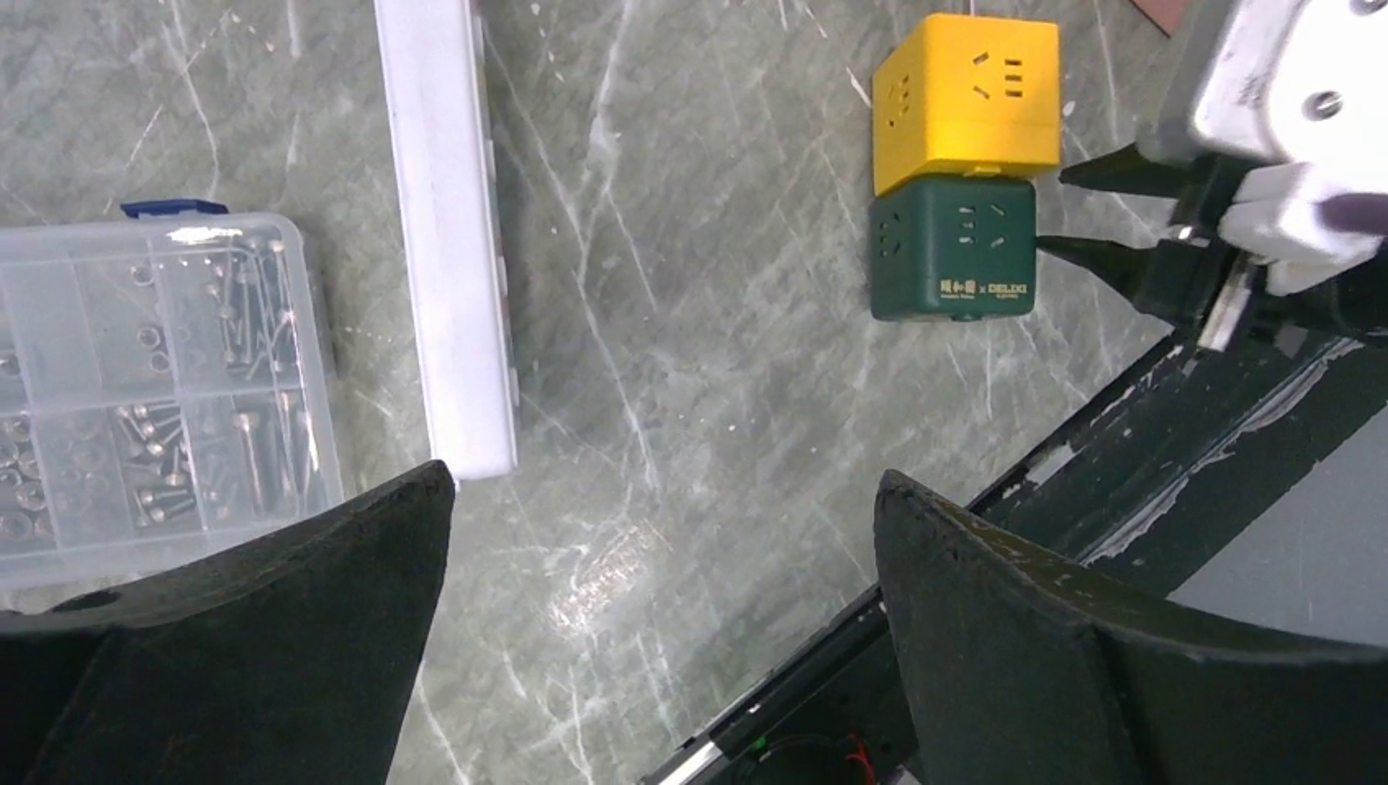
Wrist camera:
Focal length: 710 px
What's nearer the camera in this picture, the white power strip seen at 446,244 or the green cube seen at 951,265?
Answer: white power strip
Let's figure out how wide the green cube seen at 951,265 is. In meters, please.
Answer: 0.069
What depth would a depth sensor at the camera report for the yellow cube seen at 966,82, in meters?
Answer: 0.280
